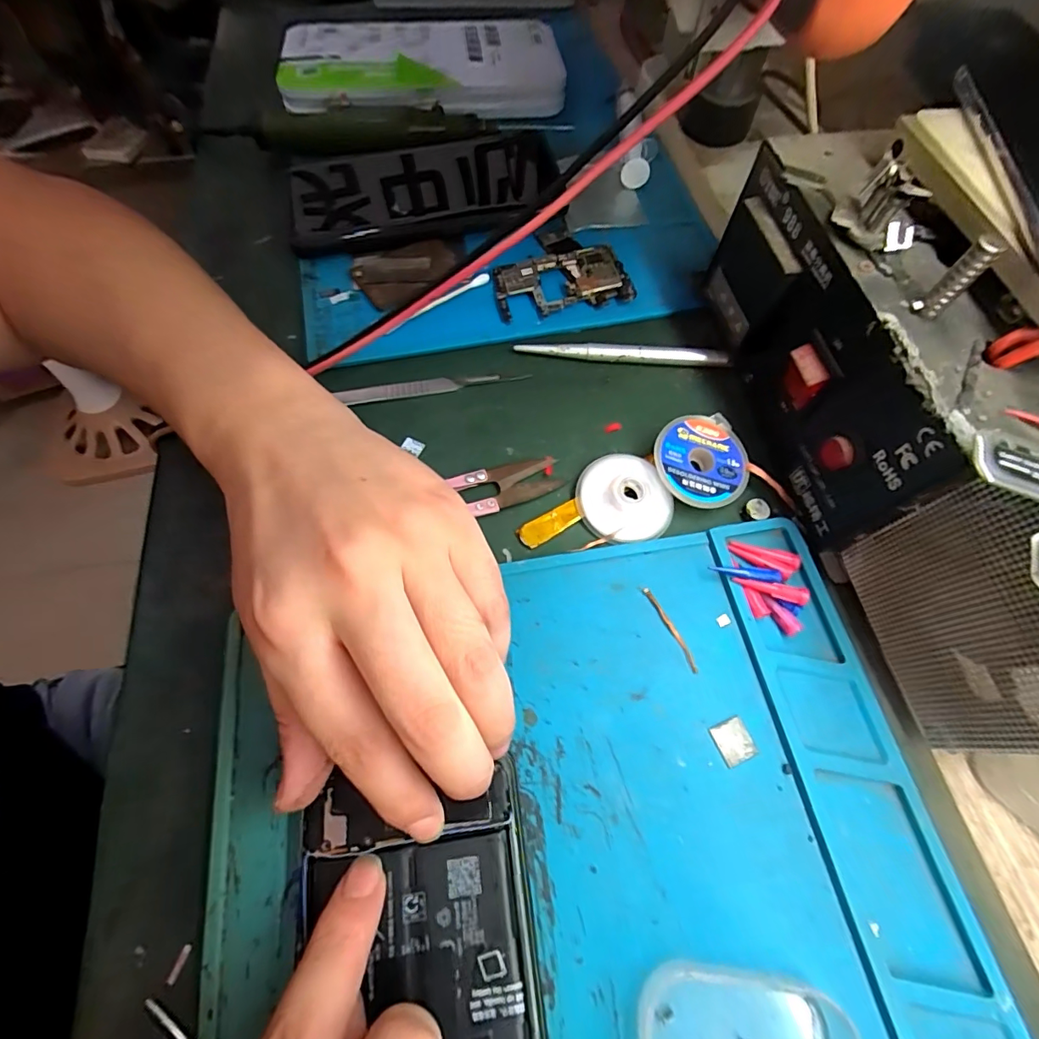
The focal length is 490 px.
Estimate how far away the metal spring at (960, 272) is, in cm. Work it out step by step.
Endpoints: (920, 316), (996, 240)
True size ~ 3.4 cm
Apparent size = sqrt((996 - 920)**2 + (316 - 240)**2) = 107 px
Distance = focal length * true size / apparent size = 490 * 3.4 / 107 = 15.6 cm
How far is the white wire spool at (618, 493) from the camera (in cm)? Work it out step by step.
Endpoints: (575, 499), (673, 499)
True size ~ 4.5 cm
Apparent size = 673 - 575 = 98 px
Distance = focal length * true size / apparent size = 490 * 4.5 / 98 = 22.5 cm
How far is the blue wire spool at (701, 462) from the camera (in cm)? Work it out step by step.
Endpoints: (653, 462), (748, 462)
True size ~ 4.5 cm
Apparent size = 748 - 653 = 95 px
Distance = focal length * true size / apparent size = 490 * 4.5 / 95 = 23.2 cm
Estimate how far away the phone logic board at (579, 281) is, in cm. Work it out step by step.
Endpoints: (494, 298), (628, 274)
True size ~ 7.7 cm
Apparent size = sqrt((628 - 494)**2 + (298 - 274)**2) = 136 px
Distance = focal length * true size / apparent size = 490 * 7.7 / 136 = 27.7 cm
